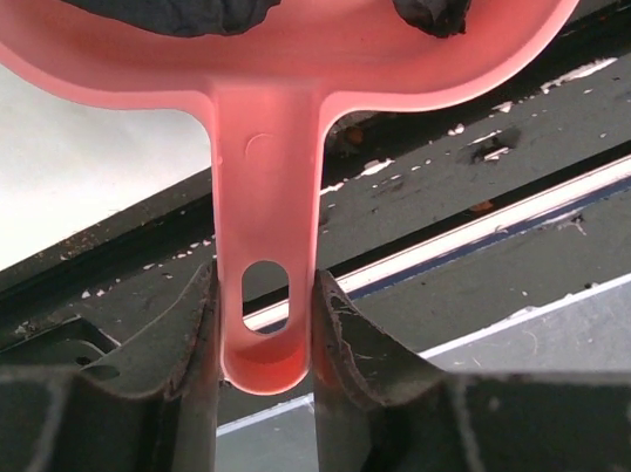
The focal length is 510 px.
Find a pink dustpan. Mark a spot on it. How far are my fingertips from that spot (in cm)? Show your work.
Where the fingertips would meet: pixel (274, 280), depth ≈ 14.9 cm
Pink dustpan: pixel (333, 59), depth ≈ 12.5 cm
Ahead = object depth − fingertip depth = 12.5 − 14.9 = -2.4 cm
Right of the fingertips ≈ 1.5 cm
Down from the fingertips ≈ -5.8 cm
Distance = √(ahead² + right² + down²) = √((-2.4)² + 1.5² + (-5.8)²) = 6.5 cm
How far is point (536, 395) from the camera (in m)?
0.034
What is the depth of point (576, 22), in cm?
16.4
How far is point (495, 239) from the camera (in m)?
0.209
